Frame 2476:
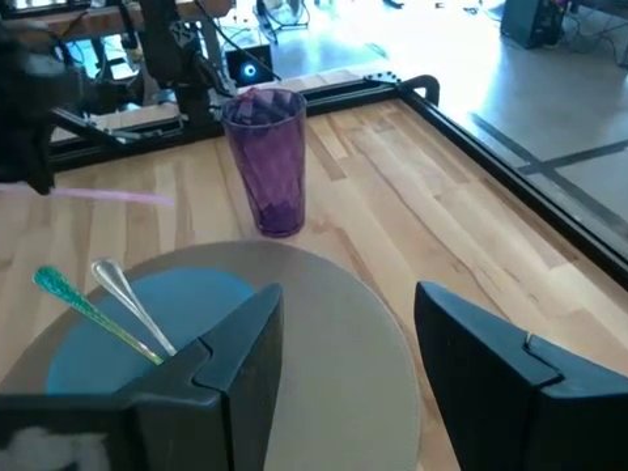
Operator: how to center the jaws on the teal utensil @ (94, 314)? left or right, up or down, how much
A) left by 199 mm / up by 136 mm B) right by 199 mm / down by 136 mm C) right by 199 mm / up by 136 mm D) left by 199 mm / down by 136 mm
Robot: D
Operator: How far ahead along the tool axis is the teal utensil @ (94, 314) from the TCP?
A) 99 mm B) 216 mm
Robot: B
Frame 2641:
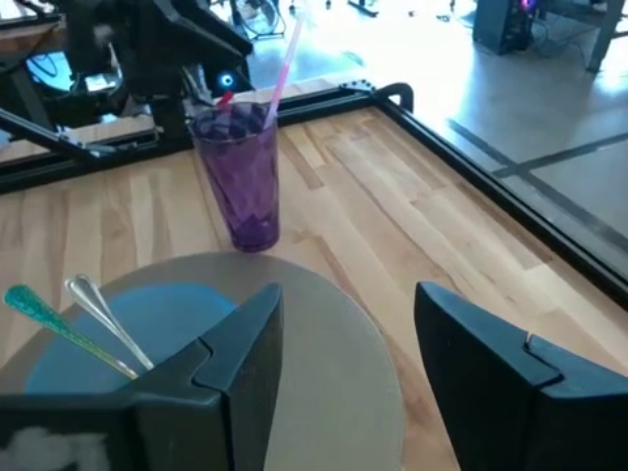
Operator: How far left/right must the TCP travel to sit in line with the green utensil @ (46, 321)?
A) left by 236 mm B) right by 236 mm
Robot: A
